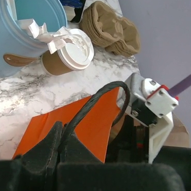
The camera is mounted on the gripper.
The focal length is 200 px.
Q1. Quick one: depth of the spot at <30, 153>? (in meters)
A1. 0.09

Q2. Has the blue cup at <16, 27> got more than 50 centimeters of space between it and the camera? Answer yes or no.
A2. no

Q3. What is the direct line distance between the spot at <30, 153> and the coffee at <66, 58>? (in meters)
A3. 0.32

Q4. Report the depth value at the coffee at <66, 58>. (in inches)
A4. 15

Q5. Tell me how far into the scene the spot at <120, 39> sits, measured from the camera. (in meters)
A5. 0.58

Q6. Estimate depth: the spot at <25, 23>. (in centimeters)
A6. 24

